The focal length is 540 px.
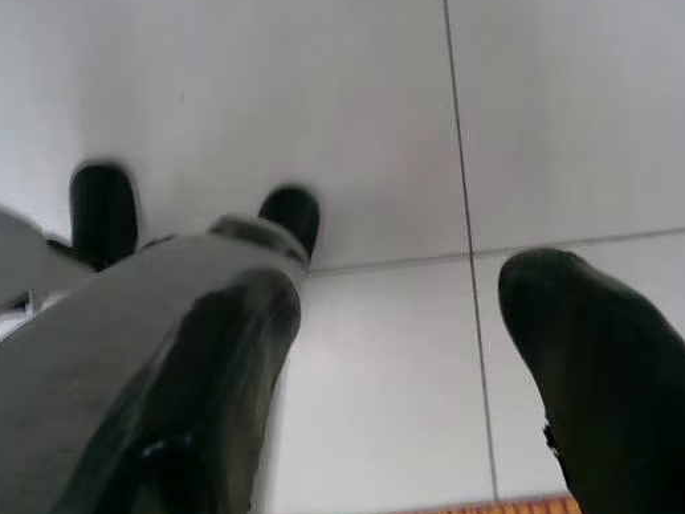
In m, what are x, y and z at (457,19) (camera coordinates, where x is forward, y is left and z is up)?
(0.554, -0.123, 0.253)

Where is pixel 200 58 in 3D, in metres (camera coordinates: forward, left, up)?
(0.581, 0.156, 0.218)

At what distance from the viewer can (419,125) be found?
1.889 ft

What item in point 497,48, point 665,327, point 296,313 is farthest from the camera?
point 497,48

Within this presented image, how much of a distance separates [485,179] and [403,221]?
10.1 centimetres

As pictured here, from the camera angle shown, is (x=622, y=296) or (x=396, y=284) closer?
(x=622, y=296)

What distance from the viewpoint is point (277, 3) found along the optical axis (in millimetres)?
565

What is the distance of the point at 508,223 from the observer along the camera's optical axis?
1.924 ft

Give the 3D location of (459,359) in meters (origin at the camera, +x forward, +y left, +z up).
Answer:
(0.614, -0.133, -0.117)

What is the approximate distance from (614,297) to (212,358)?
56 mm

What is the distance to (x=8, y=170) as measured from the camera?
0.622m

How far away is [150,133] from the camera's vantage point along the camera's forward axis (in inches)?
23.56

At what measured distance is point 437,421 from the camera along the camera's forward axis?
627 mm

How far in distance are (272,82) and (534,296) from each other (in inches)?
21.11

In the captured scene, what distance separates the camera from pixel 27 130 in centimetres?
61.3

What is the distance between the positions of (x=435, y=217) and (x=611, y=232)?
19.4 centimetres

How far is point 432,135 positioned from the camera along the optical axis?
0.577m

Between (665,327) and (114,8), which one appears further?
(114,8)

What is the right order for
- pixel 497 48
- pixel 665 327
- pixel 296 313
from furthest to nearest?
pixel 497 48 → pixel 296 313 → pixel 665 327

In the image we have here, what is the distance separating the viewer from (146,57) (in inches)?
23.07

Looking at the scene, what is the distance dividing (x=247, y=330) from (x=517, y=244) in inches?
21.82

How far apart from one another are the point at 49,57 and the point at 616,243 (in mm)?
667
